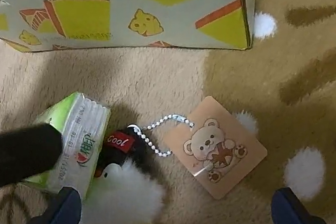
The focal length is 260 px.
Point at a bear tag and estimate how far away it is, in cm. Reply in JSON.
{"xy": [217, 151], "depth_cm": 14.5}
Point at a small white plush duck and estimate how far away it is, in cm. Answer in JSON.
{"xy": [123, 202], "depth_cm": 15.1}
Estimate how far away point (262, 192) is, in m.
0.13
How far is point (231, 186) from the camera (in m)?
0.14
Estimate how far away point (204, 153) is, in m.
0.15
